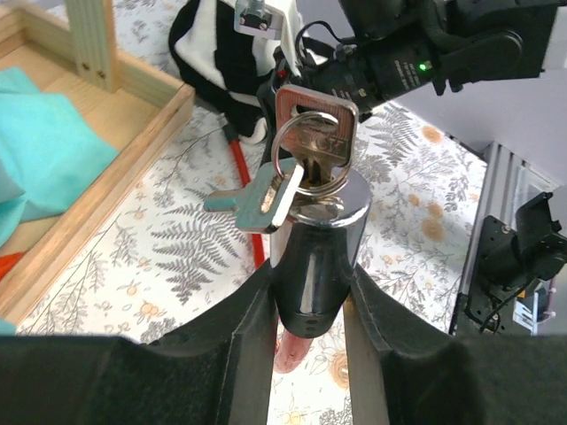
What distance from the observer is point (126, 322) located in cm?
38.1

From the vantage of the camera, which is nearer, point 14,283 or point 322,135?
point 322,135

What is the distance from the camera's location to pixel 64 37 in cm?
48.7

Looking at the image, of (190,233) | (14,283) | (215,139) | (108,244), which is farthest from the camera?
(215,139)

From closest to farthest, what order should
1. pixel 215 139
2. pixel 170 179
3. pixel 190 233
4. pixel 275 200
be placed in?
pixel 275 200 < pixel 190 233 < pixel 170 179 < pixel 215 139

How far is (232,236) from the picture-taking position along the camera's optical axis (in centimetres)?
46.2

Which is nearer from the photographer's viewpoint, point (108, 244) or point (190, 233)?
point (108, 244)

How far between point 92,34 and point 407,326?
0.49 meters

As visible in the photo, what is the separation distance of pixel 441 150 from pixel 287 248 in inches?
25.60

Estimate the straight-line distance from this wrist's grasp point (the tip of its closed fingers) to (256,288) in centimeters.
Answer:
4.3

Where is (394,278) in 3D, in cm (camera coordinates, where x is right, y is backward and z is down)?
(14.9, -49.7, 8.8)

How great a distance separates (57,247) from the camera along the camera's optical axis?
35.3 centimetres

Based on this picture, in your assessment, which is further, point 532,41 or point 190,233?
point 190,233

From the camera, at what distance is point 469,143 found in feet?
2.52

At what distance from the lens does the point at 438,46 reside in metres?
0.28

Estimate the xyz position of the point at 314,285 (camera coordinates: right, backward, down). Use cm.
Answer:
(0.9, -10.5, 2.0)

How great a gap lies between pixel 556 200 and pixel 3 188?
566 millimetres

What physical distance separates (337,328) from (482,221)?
0.33m

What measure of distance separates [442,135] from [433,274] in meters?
0.31

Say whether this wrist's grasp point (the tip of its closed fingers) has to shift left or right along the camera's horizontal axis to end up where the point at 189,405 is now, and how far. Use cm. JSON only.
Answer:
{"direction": "left", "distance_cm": 2.4}

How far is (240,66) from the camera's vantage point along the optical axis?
51.8 cm

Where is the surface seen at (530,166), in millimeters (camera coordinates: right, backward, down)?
(500, -727, -93)

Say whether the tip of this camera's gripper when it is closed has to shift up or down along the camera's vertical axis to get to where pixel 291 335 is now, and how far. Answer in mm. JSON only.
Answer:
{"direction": "down", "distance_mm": 22}

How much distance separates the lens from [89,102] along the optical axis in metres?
0.50

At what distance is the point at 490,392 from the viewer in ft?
0.10

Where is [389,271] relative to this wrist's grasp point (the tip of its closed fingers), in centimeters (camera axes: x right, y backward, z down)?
(13.1, -35.2, 5.9)

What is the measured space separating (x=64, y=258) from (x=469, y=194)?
591 millimetres
